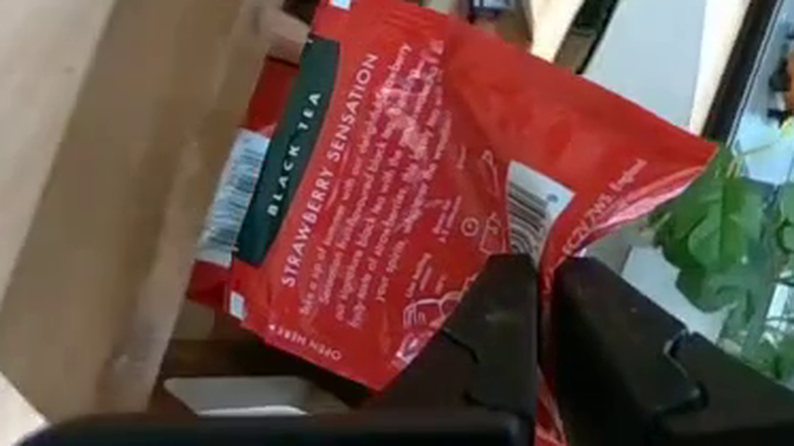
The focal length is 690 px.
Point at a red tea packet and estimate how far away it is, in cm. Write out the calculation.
Location: (453, 153)
Edge pixels: (359, 381), (523, 52)
Size in pixels = √((523 - 359)² + (381 - 52)²) = 368 px
Physical size ≈ 6.4 cm
Distance from the camera = focal length · physical size / size in pixels = 690 · 6.4 / 368 = 12.0 cm
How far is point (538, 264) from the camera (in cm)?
9.9
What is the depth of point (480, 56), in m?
0.112
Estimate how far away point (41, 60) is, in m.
0.138
